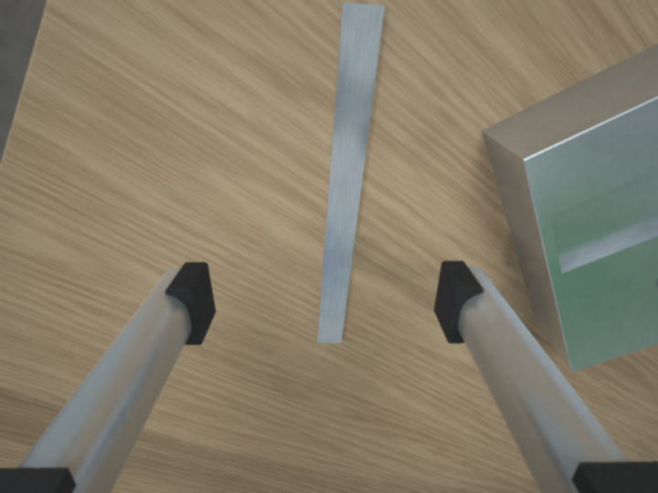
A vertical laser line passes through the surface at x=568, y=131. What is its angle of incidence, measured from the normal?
about 89 deg
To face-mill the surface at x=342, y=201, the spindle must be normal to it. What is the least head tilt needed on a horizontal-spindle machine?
about 90 deg
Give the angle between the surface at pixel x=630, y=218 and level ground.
about 0 deg
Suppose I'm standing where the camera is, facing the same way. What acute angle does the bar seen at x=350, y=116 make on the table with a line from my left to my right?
about 86 deg
